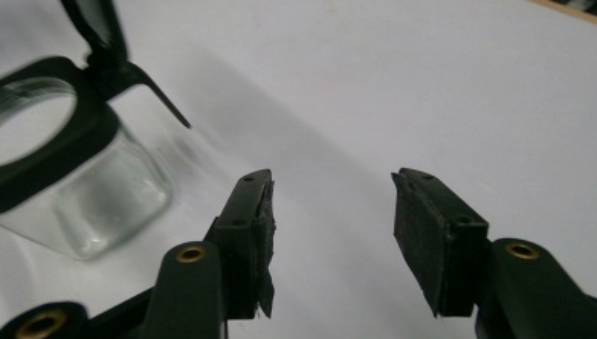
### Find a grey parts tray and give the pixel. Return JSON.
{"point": null}

### how far the jar near (75, 188) from point (413, 60)
Use cm. A rough figure will do. Return JSON.
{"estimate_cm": 27}

### In this picture, how far from the camera is point (70, 92) (cm)? A rough figure will do. Return JSON.
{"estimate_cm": 17}

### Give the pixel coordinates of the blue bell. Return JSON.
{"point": null}

